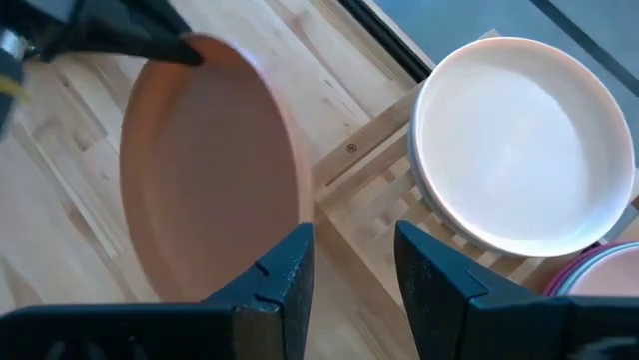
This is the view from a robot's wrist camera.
Locate the cream plate with one point.

<524, 140>

How far does the spot at <245, 283> sit from the spot at <492, 85>? Use a full sentence.

A straight line from the spot at <492, 85> to the spot at <245, 283> would be 29.3 cm long.

Which lies at the greater depth: the spot at <412, 274> or the spot at <49, 219>? Use a full sentence.

Ranking the spot at <412, 274> and the spot at <49, 219> by depth, the farther comes out as the spot at <49, 219>.

